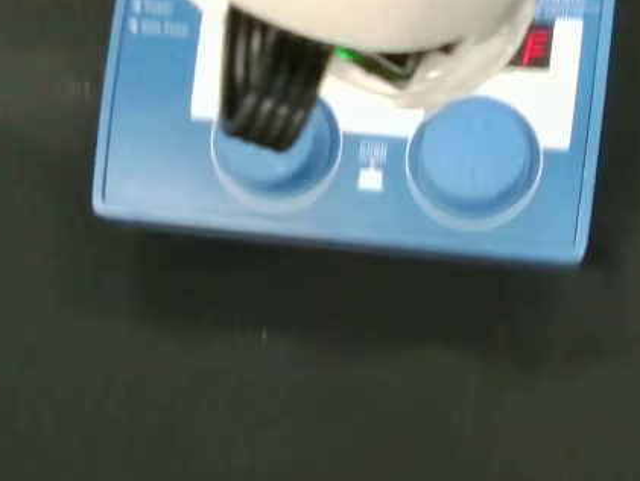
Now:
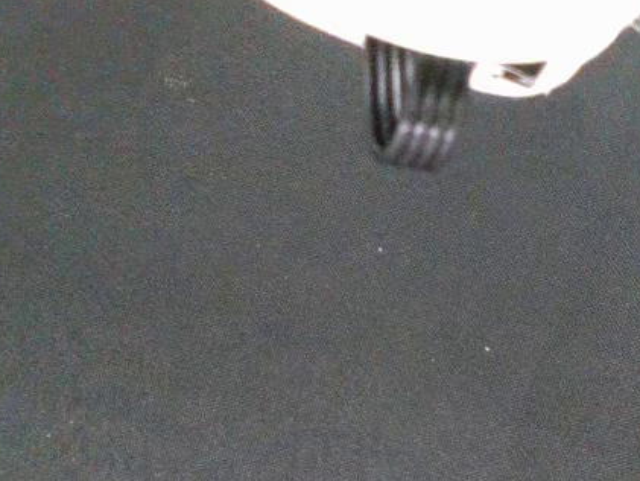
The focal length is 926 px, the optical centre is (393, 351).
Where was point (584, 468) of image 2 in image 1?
out of view
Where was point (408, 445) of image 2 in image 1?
out of view
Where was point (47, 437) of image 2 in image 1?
out of view
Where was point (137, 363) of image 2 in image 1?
out of view
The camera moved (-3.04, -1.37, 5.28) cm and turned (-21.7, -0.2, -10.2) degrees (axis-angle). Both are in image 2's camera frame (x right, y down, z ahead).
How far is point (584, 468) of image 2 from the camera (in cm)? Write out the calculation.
Match in image 1: out of view, so can't triangulate
Depth by eye ≈ 23.3 cm
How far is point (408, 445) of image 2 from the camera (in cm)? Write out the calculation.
Match in image 1: out of view, so can't triangulate
Depth by eye ≈ 23.3 cm
